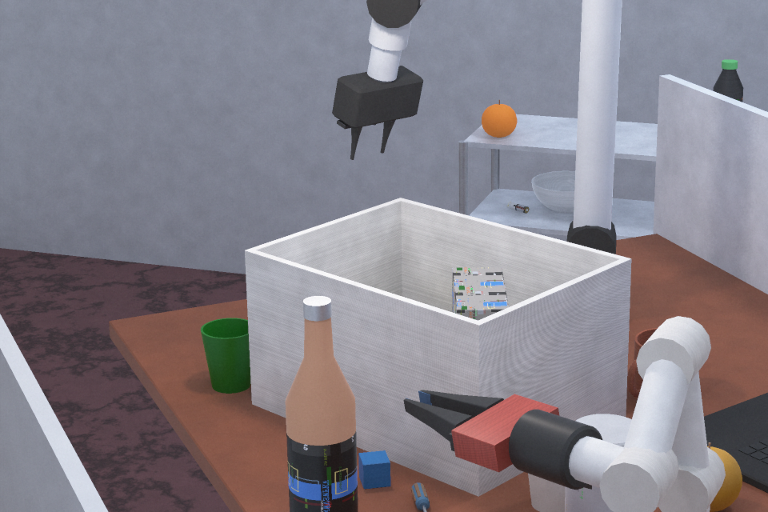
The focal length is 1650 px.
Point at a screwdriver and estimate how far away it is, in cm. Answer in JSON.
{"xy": [420, 497], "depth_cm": 193.2}
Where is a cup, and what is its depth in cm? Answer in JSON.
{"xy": [227, 354], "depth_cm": 223.2}
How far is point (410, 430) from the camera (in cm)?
201.9
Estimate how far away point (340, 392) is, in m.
1.761
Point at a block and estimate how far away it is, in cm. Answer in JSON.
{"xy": [374, 470], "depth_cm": 198.1}
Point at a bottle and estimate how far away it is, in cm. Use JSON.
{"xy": [321, 422], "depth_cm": 175.4}
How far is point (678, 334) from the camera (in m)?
1.615
